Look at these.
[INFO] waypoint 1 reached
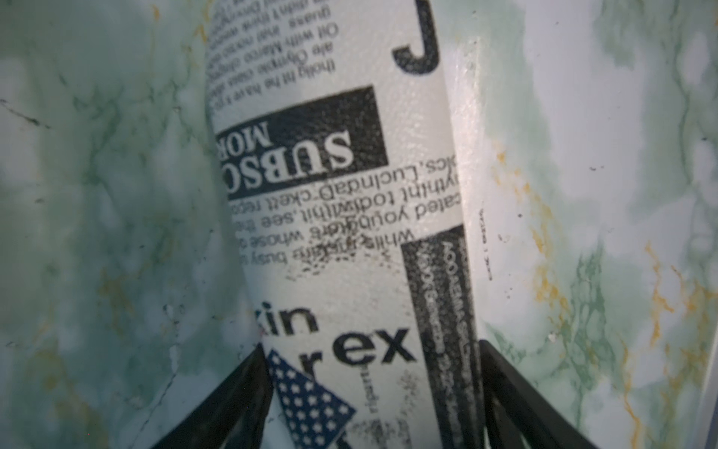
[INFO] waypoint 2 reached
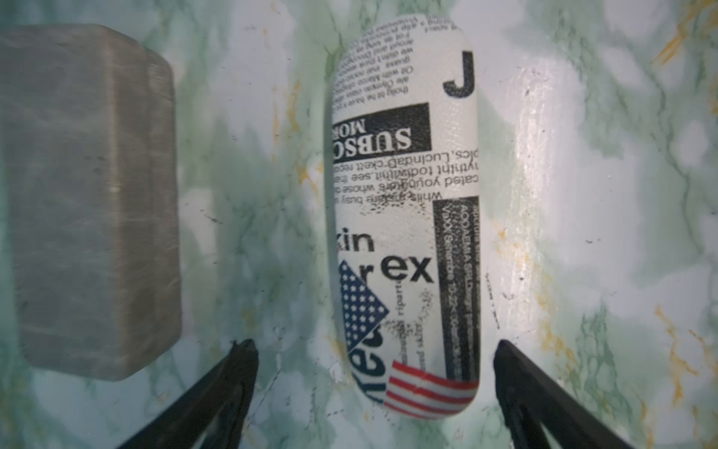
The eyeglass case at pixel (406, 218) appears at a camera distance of 3.7 inches.
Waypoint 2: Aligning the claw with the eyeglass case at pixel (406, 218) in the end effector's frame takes 0.5 inches right and 1.7 inches up.
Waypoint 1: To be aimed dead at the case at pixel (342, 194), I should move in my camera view up.
